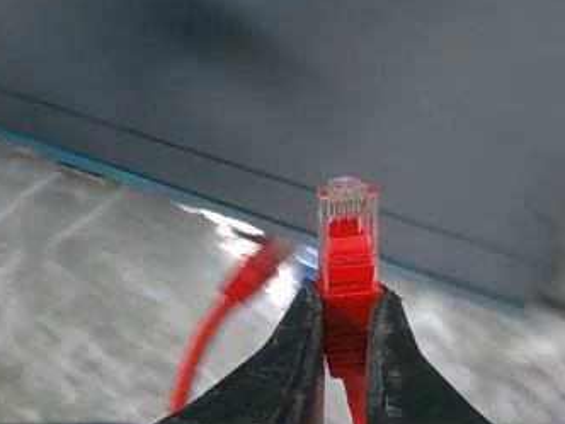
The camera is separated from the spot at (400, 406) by 3.2 inches.
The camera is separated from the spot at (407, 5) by 9.5 inches.
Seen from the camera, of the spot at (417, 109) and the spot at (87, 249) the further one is the spot at (87, 249).
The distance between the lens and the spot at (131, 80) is 11.3 inches.
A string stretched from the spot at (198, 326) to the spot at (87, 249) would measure 2.8 inches.
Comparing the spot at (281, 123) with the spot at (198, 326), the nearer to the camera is the spot at (281, 123).
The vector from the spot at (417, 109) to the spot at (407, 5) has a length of 1.5 inches.
